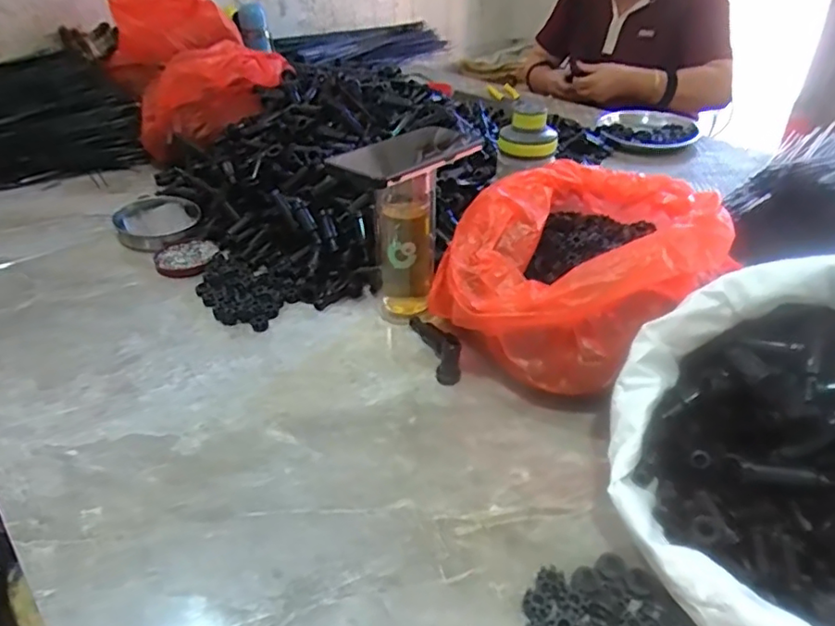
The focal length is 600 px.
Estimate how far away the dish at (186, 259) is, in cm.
78.5
